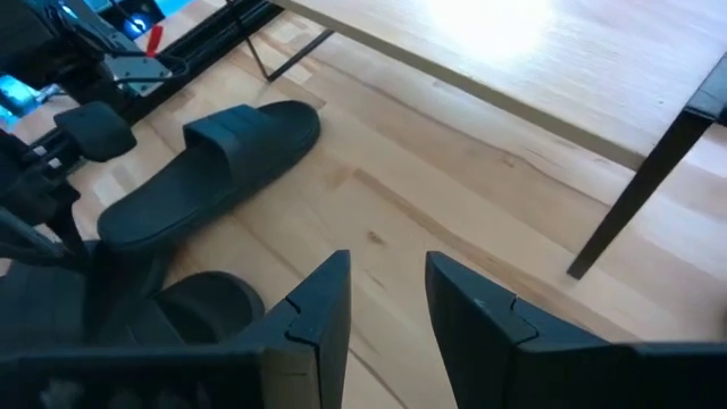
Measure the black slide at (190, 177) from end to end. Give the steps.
True span ≈ 24.0 cm
Edges: (100, 235), (305, 104)
Apparent span = sqrt((305 - 100)^2 + (235 - 104)^2) = 243 px
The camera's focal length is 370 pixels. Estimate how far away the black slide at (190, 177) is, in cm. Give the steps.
Depth = focal length * true span / apparent span = 370 * 24.0 / 243 = 36.5 cm
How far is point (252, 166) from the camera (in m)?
0.36
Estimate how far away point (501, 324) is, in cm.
6.5
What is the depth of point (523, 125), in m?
0.37
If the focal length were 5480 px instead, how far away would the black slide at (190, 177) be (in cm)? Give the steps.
Depth = focal length * true span / apparent span = 5480 * 24.0 / 243 = 541.2 cm
